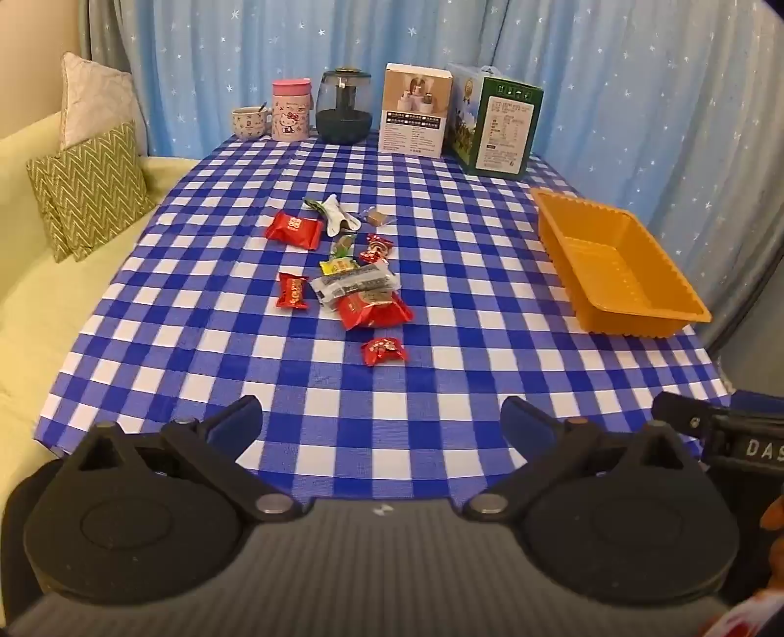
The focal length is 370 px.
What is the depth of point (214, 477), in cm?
6.5
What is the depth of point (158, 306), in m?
0.35
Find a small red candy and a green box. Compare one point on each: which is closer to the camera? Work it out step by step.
Small red candy: pixel (379, 350), depth ~ 32.0 cm
Green box: pixel (494, 111), depth ~ 57.6 cm
Comparison: 32.0 < 57.6
Closer: small red candy
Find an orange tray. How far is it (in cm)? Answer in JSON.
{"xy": [624, 286], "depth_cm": 46.0}
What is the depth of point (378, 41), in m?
0.81
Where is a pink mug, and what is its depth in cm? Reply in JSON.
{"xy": [292, 102], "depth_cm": 68.0}
